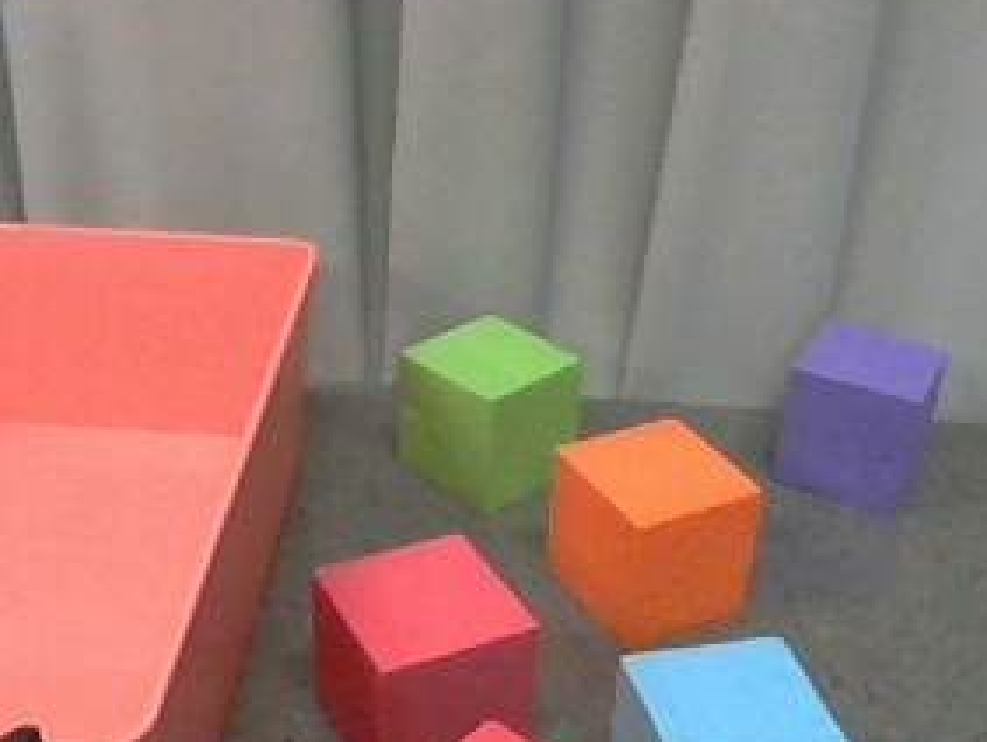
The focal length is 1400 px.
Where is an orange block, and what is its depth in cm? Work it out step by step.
Pixel: (656, 523)
Edges: (551, 533), (754, 533)
Apparent size = 754 - 551 = 203 px
Physical size ≈ 8.4 cm
Distance = focal length × physical size / apparent size = 1400 × 8.4 / 203 = 57.9 cm
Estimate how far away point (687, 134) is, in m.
0.644
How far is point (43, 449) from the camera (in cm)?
65.5
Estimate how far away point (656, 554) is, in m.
0.541
